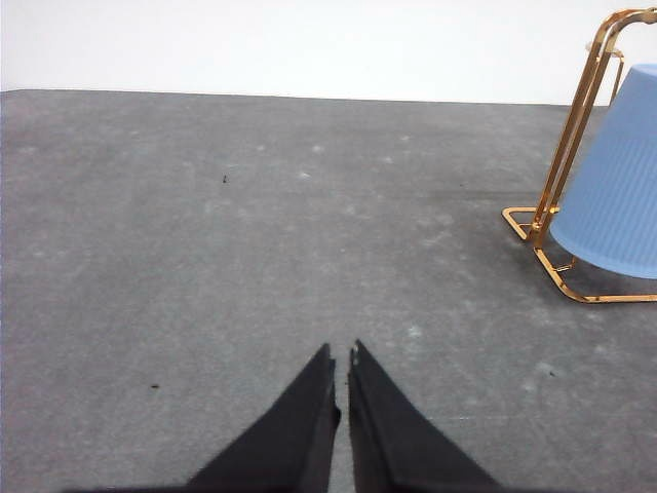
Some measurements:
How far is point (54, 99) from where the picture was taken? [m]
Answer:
0.640 m
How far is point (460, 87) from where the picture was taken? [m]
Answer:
0.710 m
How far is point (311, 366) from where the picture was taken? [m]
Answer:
0.110 m
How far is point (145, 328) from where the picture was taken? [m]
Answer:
0.285 m
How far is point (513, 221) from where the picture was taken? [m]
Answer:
0.419 m
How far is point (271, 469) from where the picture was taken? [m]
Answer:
0.071 m
